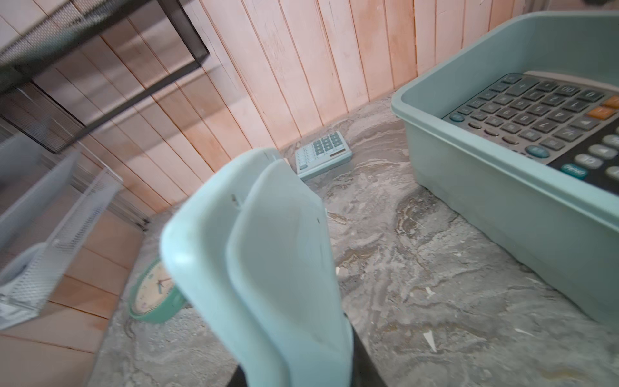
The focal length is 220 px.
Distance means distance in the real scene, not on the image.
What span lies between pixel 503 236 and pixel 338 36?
1.606 feet

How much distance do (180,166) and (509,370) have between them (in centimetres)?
71.0

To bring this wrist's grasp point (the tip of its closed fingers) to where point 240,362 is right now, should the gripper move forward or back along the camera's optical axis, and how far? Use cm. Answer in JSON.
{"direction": "back", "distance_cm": 4.3}

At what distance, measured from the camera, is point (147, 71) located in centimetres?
46.4

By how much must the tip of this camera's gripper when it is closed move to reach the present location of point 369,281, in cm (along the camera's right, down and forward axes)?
(8.8, 5.4, 19.6)

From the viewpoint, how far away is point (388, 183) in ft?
1.23

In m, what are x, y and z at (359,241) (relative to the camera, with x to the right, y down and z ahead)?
(0.085, 0.062, 0.331)

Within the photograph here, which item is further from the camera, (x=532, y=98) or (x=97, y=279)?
(x=97, y=279)

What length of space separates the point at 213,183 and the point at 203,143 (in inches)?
23.12

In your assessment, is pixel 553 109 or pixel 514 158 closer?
pixel 514 158

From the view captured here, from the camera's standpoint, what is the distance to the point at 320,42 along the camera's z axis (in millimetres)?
499

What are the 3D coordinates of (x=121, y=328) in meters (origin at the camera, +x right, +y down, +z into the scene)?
(-0.356, 0.238, 0.421)

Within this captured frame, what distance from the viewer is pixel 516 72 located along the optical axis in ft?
0.99

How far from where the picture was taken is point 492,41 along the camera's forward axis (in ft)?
0.93

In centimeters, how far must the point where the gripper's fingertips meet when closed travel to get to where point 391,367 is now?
20.2

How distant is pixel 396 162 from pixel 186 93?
490mm

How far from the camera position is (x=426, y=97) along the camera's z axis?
294mm

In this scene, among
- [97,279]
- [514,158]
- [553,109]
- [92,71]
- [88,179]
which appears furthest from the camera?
[88,179]

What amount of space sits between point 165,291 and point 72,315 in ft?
0.87

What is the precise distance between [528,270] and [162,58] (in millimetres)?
680

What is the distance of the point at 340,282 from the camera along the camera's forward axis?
30.6 cm

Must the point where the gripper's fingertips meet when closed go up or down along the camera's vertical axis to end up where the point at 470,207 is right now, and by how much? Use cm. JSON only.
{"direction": "up", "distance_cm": 4.0}

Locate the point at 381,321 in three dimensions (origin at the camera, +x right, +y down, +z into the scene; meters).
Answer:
(0.092, 0.138, 0.259)

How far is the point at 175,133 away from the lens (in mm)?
553

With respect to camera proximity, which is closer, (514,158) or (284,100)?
(514,158)

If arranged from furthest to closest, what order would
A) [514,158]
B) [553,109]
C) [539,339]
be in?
[553,109] → [539,339] → [514,158]

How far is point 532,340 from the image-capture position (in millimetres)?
202
